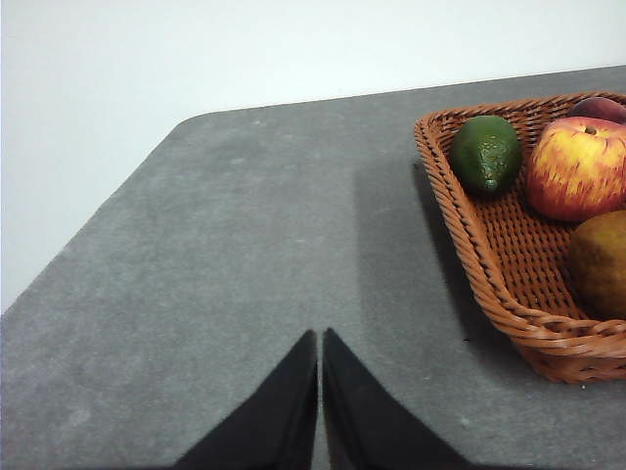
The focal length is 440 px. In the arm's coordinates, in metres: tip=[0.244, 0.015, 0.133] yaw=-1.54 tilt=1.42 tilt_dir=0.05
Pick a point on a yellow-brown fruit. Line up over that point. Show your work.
Yellow-brown fruit: pixel (600, 262)
Where the gripper would land: below the image
Offset right in the image ≈ 0.141 m
Offset up in the image ≈ 0.109 m
Image right, in the arm's axes = (cos(yaw), sin(yaw)) = (cos(-1.54), sin(-1.54)) = (0.031, -1.000)
Image up, in the arm's axes = (-sin(yaw), cos(yaw)) = (1.000, 0.031)
Move = offset right × image right + offset up × image up = 0.141 × (0.031, -1.000) + 0.109 × (1.000, 0.031) = (0.113, -0.138) m
New position = tip + move = (0.244, 0.015) + (0.113, -0.138) = (0.357, -0.123) m
Length of the move = √(0.113² + (-0.138)²) = 0.178 m
Already lined up (within 0.02 m)? 0.178 ≥ 0.02, so no
